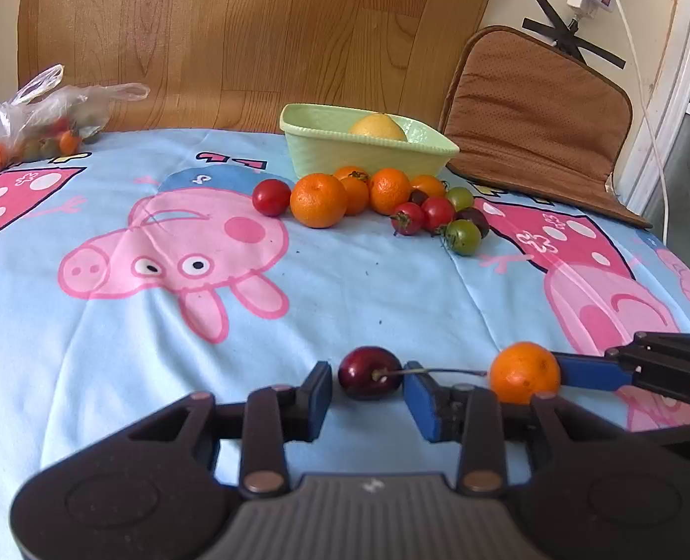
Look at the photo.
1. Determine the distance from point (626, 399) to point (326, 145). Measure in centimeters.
Around 30.1 centimeters.
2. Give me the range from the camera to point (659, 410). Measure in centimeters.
Around 16.8 centimeters.
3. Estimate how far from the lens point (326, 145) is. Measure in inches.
Around 11.9 inches.
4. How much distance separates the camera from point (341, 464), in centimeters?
Around 13.5 centimeters.
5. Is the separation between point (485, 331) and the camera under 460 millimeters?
Yes.
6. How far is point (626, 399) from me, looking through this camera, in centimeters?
Around 17.6 centimeters.
